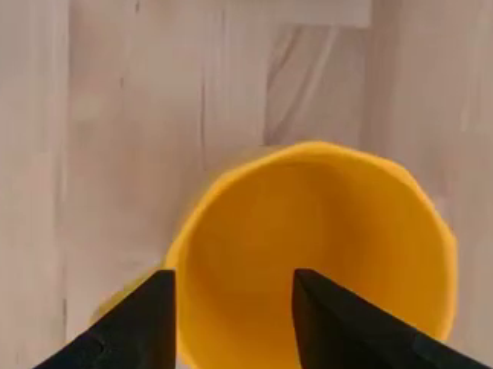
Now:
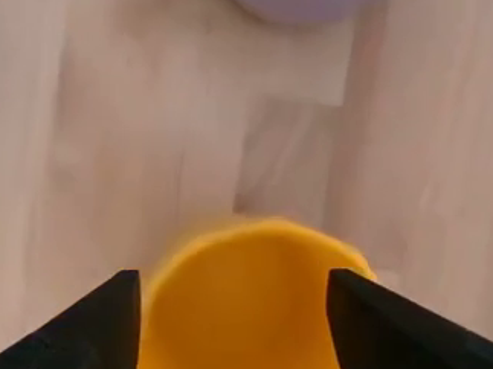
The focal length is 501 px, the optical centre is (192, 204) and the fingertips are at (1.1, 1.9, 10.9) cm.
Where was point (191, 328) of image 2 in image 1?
[231, 271]
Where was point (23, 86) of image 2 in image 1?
[34, 42]
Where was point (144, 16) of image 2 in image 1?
out of view
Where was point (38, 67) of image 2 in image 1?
[47, 21]
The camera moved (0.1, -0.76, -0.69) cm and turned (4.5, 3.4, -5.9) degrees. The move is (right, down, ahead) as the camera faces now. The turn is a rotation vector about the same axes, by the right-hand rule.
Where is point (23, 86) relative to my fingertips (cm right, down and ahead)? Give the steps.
Match in image 1: (34, 42)
Lens distortion: small
With the camera's turn undone = (34, 42) rotated by (-4.5, -3.4, 5.9) degrees = (20, 65)
Shift in y = 65 - 86 = -21 px
Pixels from centre = 65 - 204 = -139 px
Depth = (focal length * move down - pixels from centre * move ahead) / shift = (501 * (-0.76) - (-139) * (-0.69)) / (-21) = (-380.76 - 95.91) / (-21) = -476.67 / (-21) = 22.7 cm
Right of the camera = (x - centre x) * depth / focal length = (23 - 192) * 22.7 / 501 = -7.7 cm
Down from the camera = (y - centre y) * depth / focal length = (86 - 204) * 22.7 / 501 = -5.3 cm
Offset = (right, down, depth) - fingertips = (-7.7, -5.3, 22.7) - (1.1, 1.9, 10.9) = (-8.8, -7.2, 11.8) cm
Between the fingers? no
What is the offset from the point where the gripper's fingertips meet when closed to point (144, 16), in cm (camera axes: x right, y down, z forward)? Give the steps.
Match in image 1: out of view, so can't triangulate
Depth by eye ~ 23.3 cm
Right of the camera = (x - centre x) * depth / focal length = (144 - 192) * 23.3 / 501 = -2.2 cm
Down from the camera = (y - centre y) * depth / focal length = (16 - 204) * 23.3 / 501 = -8.7 cm
Offset = (right, down, depth) - fingertips = (-2.2, -8.7, 23.3) - (1.1, 1.9, 10.9) = (-3.3, -10.6, 12.4) cm
Between the fingers? no
